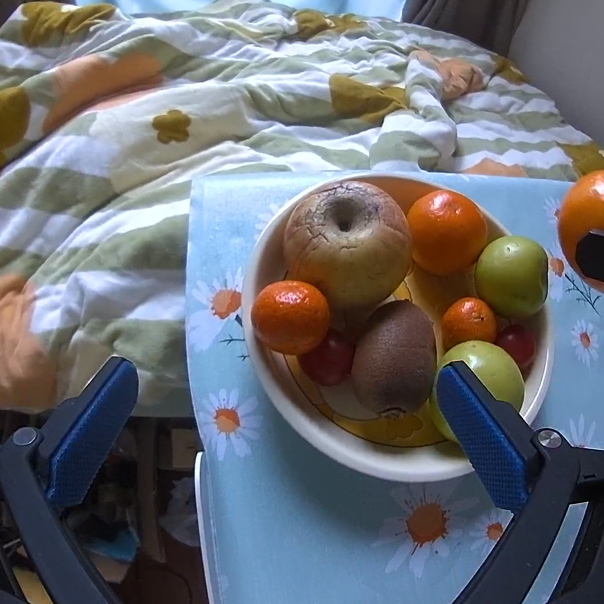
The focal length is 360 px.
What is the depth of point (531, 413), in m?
0.15
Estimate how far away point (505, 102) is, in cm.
76.1
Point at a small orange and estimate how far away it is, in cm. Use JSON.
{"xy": [289, 314], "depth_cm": 15.9}
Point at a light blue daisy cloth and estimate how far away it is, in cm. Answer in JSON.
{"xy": [325, 559], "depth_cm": 13.8}
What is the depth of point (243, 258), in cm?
23.8
